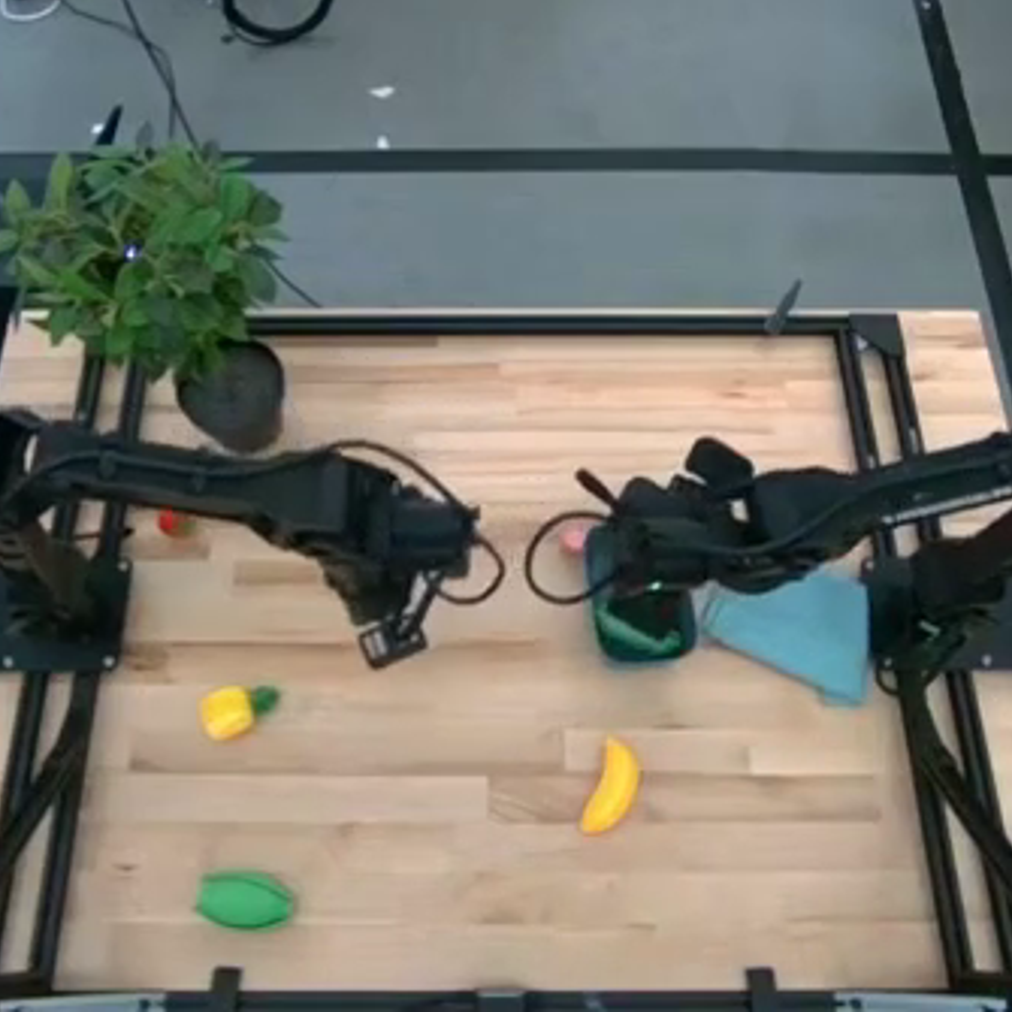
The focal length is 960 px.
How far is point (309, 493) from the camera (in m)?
0.700
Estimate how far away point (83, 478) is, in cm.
65.0
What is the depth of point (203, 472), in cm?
68.4
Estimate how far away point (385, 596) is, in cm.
87.5
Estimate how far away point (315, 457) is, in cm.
71.2
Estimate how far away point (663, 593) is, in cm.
87.7
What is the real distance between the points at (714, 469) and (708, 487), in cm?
2.0
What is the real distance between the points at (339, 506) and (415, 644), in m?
0.191
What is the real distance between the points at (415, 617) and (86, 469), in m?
0.317
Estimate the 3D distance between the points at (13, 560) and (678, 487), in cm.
58.6
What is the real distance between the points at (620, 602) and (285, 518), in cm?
33.0
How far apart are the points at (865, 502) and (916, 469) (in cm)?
4.2
